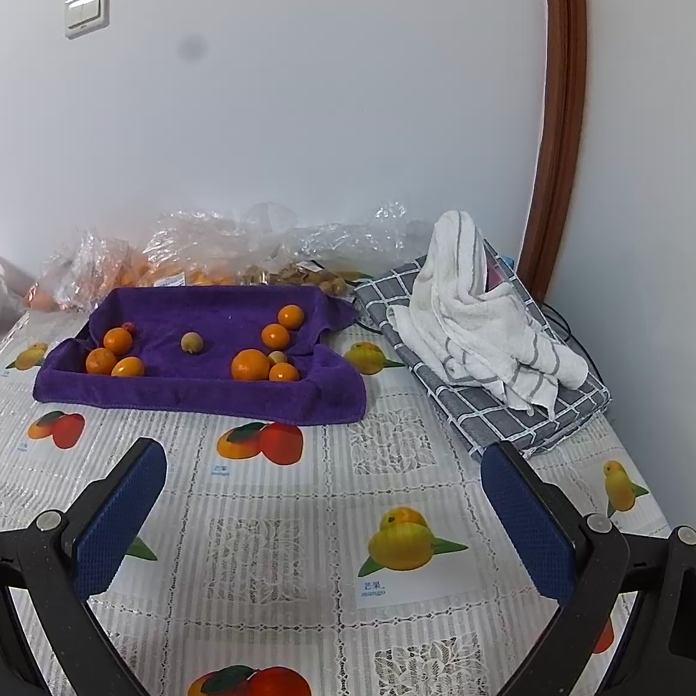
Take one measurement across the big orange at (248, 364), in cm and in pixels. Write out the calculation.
Physical size ≈ 4.2 cm
Edge pixels: (231, 364), (269, 364)
Apparent size = 269 - 231 = 38 px
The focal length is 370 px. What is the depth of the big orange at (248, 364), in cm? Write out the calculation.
Depth = focal length × physical size / apparent size = 370 × 4.2 / 38 = 40.9 cm
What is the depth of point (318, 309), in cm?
48.4
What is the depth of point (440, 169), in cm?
55.8
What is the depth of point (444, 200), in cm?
59.0
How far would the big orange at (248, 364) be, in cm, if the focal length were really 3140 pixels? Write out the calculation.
Depth = focal length × physical size / apparent size = 3140 × 4.2 / 38 = 347.1 cm
